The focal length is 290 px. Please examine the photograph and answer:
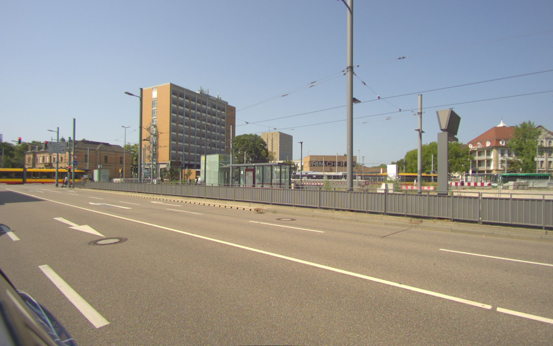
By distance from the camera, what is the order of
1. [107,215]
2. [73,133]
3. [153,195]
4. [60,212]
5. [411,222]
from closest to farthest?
[411,222] → [107,215] → [60,212] → [153,195] → [73,133]

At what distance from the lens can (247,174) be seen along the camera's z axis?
30.7 meters

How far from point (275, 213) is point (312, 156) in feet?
210

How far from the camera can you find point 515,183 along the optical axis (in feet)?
182

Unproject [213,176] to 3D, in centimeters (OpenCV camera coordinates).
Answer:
(-732, 56, 3567)

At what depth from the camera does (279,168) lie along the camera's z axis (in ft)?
91.5

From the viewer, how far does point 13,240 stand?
6.74 m

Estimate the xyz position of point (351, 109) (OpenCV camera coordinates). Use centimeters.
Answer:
(322, -248, 1167)

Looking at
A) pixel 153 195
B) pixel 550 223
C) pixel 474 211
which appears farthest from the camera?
pixel 153 195

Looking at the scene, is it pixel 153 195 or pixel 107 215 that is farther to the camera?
pixel 153 195

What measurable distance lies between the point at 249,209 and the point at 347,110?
259 inches

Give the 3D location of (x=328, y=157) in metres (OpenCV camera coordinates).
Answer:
(14.88, -3.74, 76.51)

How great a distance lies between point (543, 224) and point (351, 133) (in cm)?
637

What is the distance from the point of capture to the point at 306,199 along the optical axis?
42.2ft

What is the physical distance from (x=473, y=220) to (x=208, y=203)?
1268 centimetres

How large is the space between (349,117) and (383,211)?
12.6 feet

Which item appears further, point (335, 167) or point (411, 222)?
point (335, 167)

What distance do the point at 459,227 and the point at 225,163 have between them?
30141 mm

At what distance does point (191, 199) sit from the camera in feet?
61.6

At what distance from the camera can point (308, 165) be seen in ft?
251

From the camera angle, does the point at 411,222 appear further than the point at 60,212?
No

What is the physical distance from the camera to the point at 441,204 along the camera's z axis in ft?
30.5

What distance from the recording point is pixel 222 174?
35.9 m
